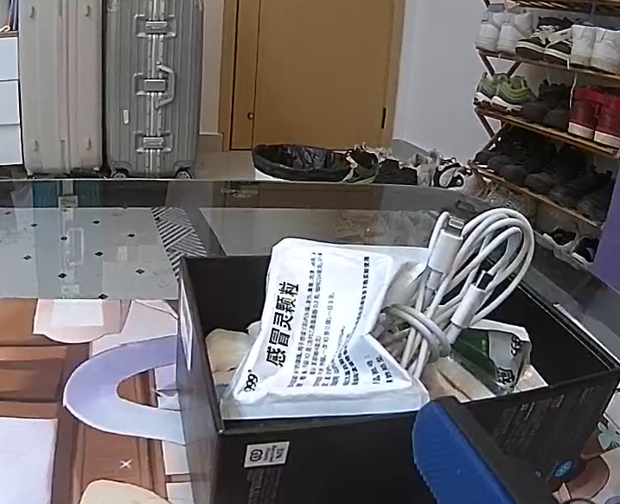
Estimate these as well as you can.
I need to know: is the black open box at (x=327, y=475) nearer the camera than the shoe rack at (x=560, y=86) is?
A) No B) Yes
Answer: B)
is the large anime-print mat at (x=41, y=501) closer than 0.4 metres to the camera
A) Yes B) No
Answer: A)
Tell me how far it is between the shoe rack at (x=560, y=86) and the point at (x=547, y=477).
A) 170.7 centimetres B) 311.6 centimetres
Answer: A)
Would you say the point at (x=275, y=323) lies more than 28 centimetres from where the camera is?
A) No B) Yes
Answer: A)
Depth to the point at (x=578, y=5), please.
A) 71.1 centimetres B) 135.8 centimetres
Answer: B)
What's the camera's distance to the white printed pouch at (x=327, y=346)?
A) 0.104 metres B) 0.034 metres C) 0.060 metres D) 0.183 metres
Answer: D)
